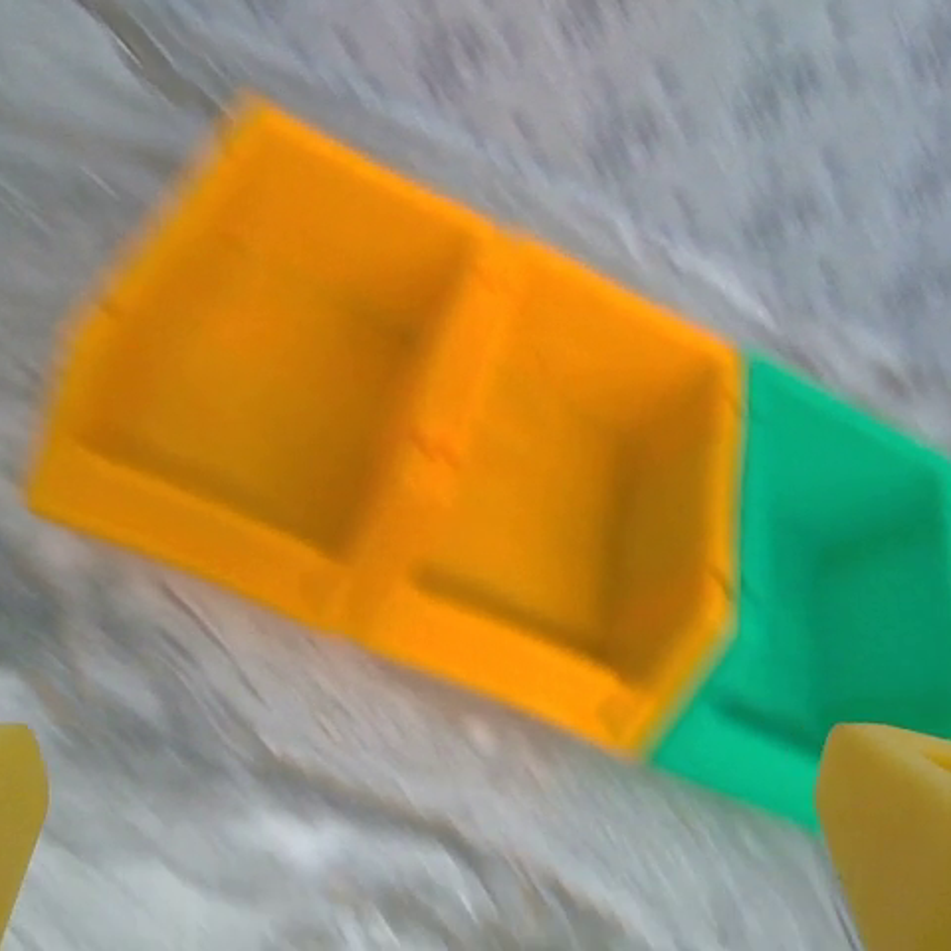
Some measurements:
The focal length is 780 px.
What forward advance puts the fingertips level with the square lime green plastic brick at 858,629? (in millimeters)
232 millimeters
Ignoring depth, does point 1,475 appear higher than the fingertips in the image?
yes
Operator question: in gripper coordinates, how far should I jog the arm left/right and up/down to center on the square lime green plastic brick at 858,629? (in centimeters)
20.5 centimeters to the right; 15.1 centimeters down
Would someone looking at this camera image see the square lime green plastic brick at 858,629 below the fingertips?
no
